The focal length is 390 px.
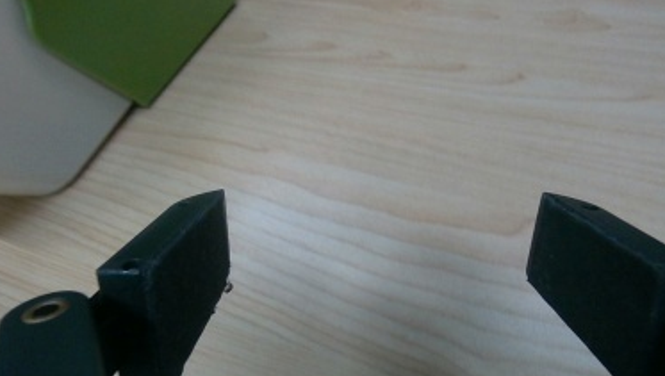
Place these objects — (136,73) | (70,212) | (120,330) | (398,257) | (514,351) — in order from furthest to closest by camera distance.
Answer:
(136,73) > (70,212) > (398,257) > (514,351) > (120,330)

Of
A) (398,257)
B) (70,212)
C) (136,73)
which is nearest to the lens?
(398,257)

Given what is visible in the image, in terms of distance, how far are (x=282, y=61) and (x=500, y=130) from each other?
141 millimetres

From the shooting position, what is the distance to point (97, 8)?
0.19m

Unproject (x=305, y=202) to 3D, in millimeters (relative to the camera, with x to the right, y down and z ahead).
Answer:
(-13, 7, 187)

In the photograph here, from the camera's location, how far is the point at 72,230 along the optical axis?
0.19m

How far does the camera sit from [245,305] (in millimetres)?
160

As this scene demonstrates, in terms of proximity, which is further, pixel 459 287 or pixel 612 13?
pixel 612 13

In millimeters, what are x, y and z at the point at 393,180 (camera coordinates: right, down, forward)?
(30, -3, 189)

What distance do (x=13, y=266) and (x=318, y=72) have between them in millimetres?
188

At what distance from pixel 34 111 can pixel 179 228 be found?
15.5 cm

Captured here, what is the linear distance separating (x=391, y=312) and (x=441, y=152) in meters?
0.09

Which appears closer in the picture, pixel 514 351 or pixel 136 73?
pixel 514 351

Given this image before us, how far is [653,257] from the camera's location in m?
0.06

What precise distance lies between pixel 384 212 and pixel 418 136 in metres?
0.05

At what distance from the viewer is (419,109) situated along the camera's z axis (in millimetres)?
216

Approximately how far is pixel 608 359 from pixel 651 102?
0.641 ft

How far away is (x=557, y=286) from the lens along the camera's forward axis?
8.2cm

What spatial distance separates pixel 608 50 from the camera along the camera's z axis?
229 mm

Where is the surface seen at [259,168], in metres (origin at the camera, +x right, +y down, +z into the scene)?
(-0.038, -0.010, 0.202)

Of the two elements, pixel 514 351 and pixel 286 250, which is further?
pixel 286 250

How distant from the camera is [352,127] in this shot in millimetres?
213

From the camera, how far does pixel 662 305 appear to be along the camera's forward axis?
5.9cm
